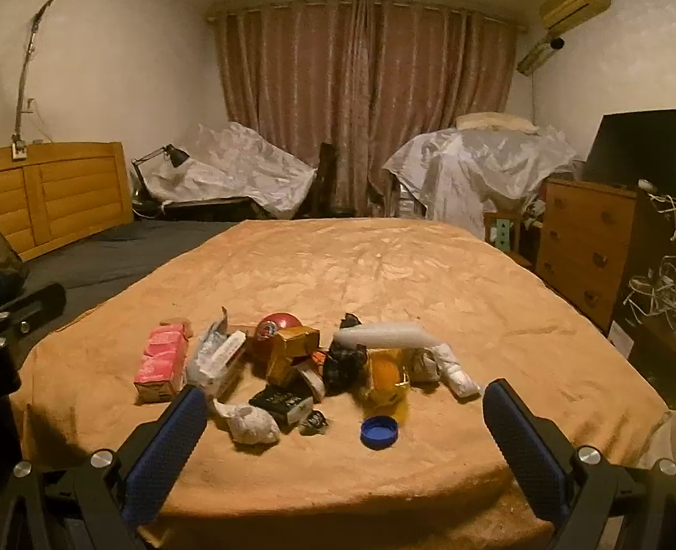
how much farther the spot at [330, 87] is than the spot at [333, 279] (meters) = 1.69
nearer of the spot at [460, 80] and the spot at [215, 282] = spot at [215, 282]
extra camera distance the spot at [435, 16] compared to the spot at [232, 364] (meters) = 1.78
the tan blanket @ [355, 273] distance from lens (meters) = 0.85
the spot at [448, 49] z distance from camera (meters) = 2.30
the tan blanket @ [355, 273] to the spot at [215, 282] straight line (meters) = 0.36
